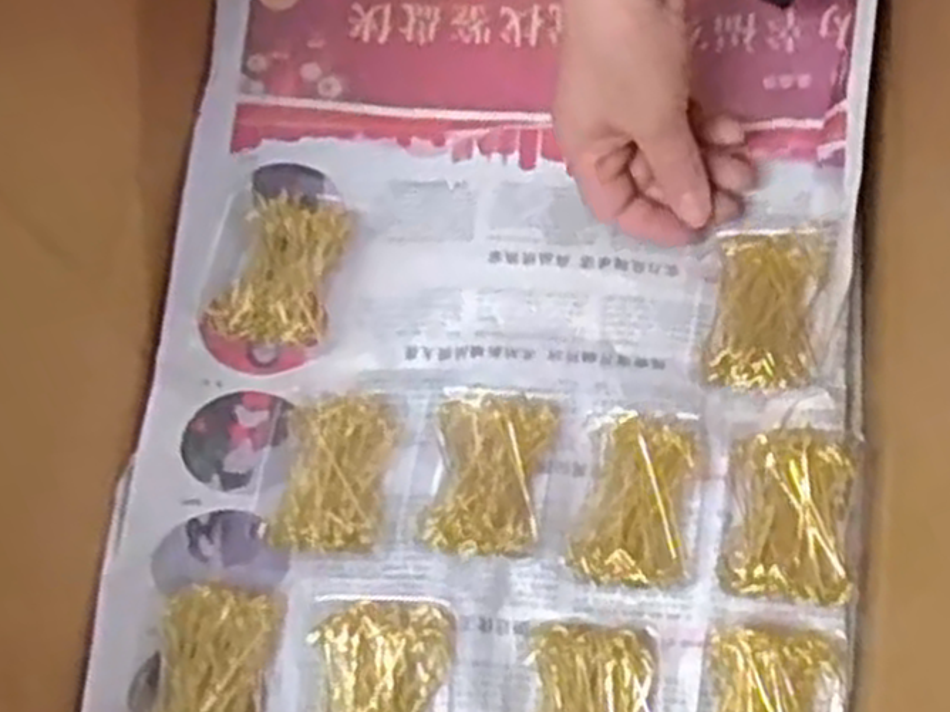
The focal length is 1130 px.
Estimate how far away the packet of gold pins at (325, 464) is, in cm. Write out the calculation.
Endpoints: (334, 395), (334, 553)
True size ≈ 6.7 cm
Apparent size = 553 − 395 = 158 px
Distance = focal length × true size ÷ apparent size = 1130 × 6.7 ÷ 158 = 47.9 cm
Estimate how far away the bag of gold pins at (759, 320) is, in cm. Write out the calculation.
Endpoints: (770, 230), (769, 391)
True size ≈ 7.1 cm
Apparent size = √((770 − 769)² + (391 − 230)²) = 161 px
Distance = focal length × true size ÷ apparent size = 1130 × 7.1 ÷ 161 = 49.8 cm
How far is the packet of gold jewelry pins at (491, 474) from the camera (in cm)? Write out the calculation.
Endpoints: (502, 393), (478, 555)
True size ≈ 6.9 cm
Apparent size = √((502 − 478)² + (555 − 393)²) = 164 px
Distance = focal length × true size ÷ apparent size = 1130 × 6.9 ÷ 164 = 47.5 cm
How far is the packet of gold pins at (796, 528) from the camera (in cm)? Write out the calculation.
Endpoints: (788, 428), (788, 602)
True size ≈ 7.1 cm
Apparent size = 602 − 428 = 174 px
Distance = focal length × true size ÷ apparent size = 1130 × 7.1 ÷ 174 = 46.1 cm
